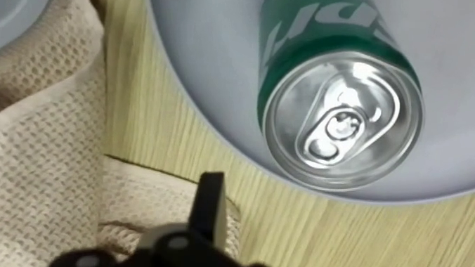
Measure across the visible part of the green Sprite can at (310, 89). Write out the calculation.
Physical size ≈ 5.2 cm
Edges: (258, 121), (393, 40)
Apparent size = sqrt((393 - 258)^2 + (121 - 40)^2) = 157 px
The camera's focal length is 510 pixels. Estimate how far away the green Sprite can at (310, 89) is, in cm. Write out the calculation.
Distance from the camera = focal length * physical size / apparent size = 510 * 5.2 / 157 = 16.9 cm
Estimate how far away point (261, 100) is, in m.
0.174
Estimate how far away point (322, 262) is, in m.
0.342
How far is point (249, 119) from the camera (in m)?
0.279
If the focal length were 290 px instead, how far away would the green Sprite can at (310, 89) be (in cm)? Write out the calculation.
Distance from the camera = focal length * physical size / apparent size = 290 * 5.2 / 157 = 9.6 cm
